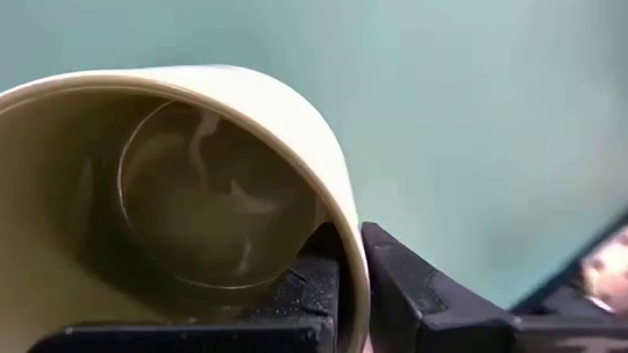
**Is the spot at column 59, row 292 more in the foreground than the spot at column 4, row 16? Reply YES or NO.**
YES

**Find the distance between the spot at column 154, row 114 and the camera.**
0.124 m

**At what distance from the camera does the spot at column 264, row 193 appear?**
0.133 m

**So how far away from us is the spot at column 515, row 131 in this picture?**
0.238 m

**When you look at this photo, can you tell me which of the two, the spot at column 64, row 156 or the spot at column 152, row 196, is positioned farther away from the camera that took it?**
The spot at column 152, row 196

**how far is the spot at column 515, row 131 from the spot at column 154, row 114 in real life**
0.215 m

